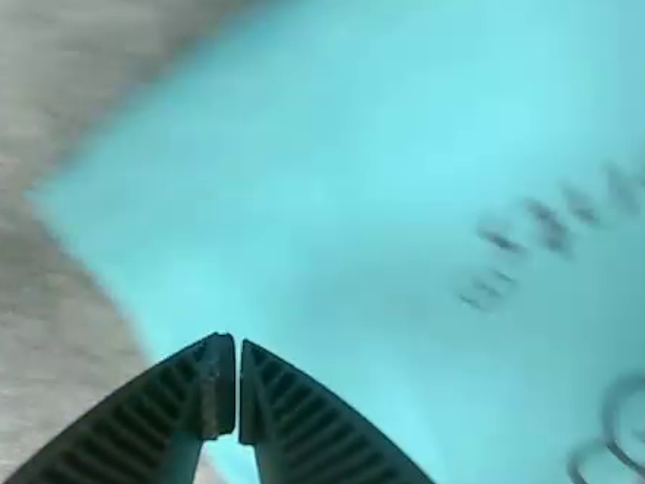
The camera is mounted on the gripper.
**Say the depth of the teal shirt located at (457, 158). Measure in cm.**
15.8 centimeters

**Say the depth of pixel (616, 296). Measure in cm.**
17.7 centimeters

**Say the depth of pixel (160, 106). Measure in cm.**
15.1 centimeters

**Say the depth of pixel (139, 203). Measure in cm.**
16.2 centimeters

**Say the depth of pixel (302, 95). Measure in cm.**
15.0 centimeters

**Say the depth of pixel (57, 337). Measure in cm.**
18.1 centimeters

